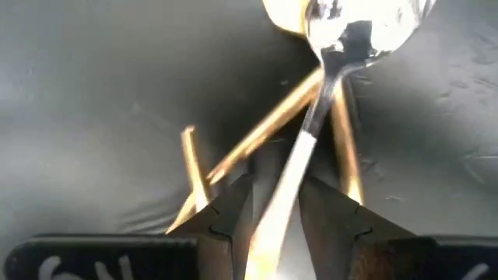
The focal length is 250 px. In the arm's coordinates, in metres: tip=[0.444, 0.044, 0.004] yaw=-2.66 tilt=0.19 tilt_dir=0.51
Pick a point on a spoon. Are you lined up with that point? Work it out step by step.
Spoon: at (331, 85)
Spot straight below the gripper: (275, 184)
Gap right in the picture ≈ 0.018 m
Gap up in the picture ≈ 0.044 m
Picture right, in the arm's axes = (cos(yaw), sin(yaw)) = (cos(-2.66), sin(-2.66)) = (-0.886, -0.463)
Picture up, in the arm's axes = (-sin(yaw), cos(yaw)) = (0.463, -0.886)
Move = gap right × picture right + gap up × picture up = 0.018 × (-0.886, -0.463) + 0.044 × (0.463, -0.886) = (0.004, -0.047) m
Target = tip + move = (0.444, 0.044) + (0.004, -0.047) = (0.448, -0.003) m
Distance to move = √(0.004² + (-0.047)²) = 0.047 m
Lined up (within 0.02 m)? 0.047 ≥ 0.02, so no
